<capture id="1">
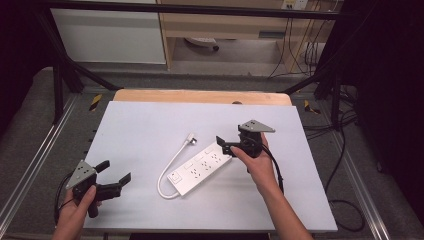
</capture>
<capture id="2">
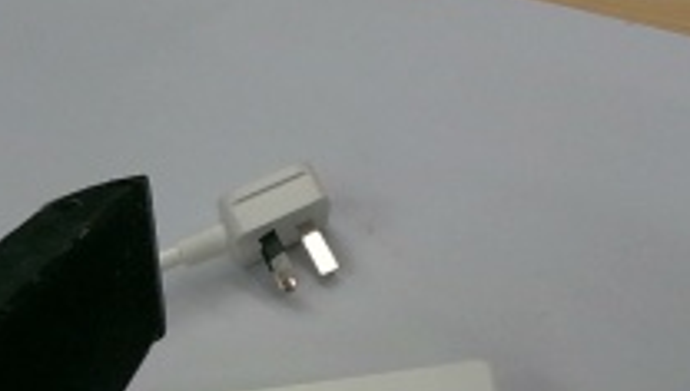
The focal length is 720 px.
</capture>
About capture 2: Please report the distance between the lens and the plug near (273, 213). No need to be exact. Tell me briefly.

0.25 meters or so.

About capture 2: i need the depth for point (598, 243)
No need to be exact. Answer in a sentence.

It's roughly 0.25 meters from the lens.

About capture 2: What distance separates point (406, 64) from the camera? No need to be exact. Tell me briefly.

About 0.35 meters from the camera.

